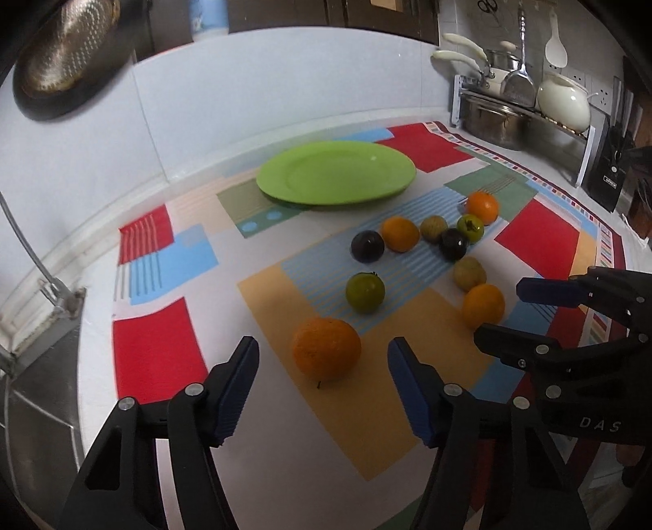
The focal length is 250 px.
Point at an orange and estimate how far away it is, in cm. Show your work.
Position in the image: (327, 346)
Endpoints: (296, 362), (356, 332)
Apparent size = sqrt((356 - 296)**2 + (362 - 332)**2) = 67 px
Actual size ~ 3.7 cm
Depth = focal length * actual size / apparent size = 250 * 3.7 / 67 = 13.8 cm
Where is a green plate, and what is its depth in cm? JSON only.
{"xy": [320, 173], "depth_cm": 33.1}
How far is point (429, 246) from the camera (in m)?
0.221
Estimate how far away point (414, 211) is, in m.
0.263
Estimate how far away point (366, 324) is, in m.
0.172
